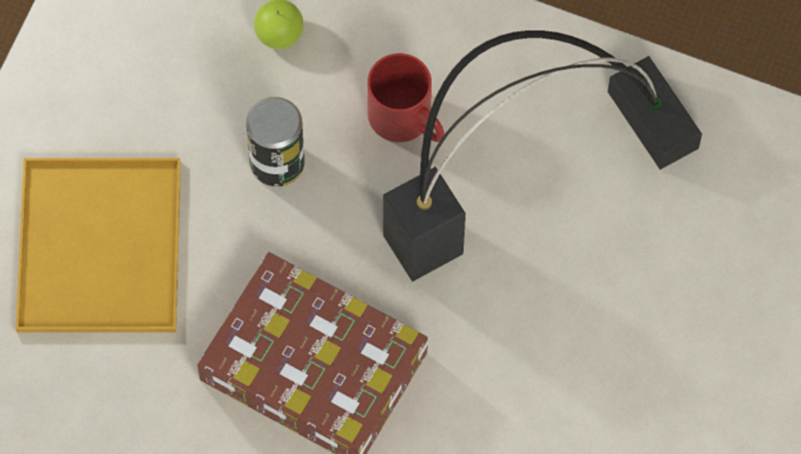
Q: i need the depth for the tray at (98, 245)
(in metres) Leave out the unit.
A: 3.72
Q: Can you tell how far the can at (275, 141) is from the camera, in metres? Leave out the unit.
A: 3.65
Q: What is the depth value of the box at (313, 357), in metres? Leave out the unit.
A: 3.61
Q: Tell me the distance between the camera and the spot at (649, 31). (in metres) Leave out the unit.
A: 4.66
Q: Judging from the image, how far is the tray at (98, 245) from the box at (313, 357), in metres? Leave out the unit.
A: 0.31
